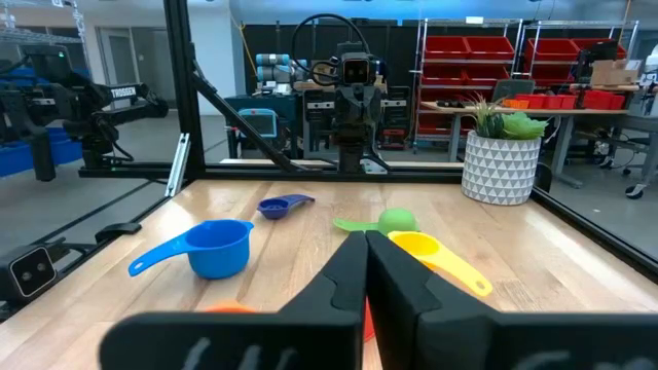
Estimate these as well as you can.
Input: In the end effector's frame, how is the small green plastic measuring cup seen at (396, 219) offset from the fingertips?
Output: 8.8 cm right, 16.7 cm down, 36.0 cm forward
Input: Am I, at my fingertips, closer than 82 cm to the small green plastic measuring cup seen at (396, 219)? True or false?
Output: true
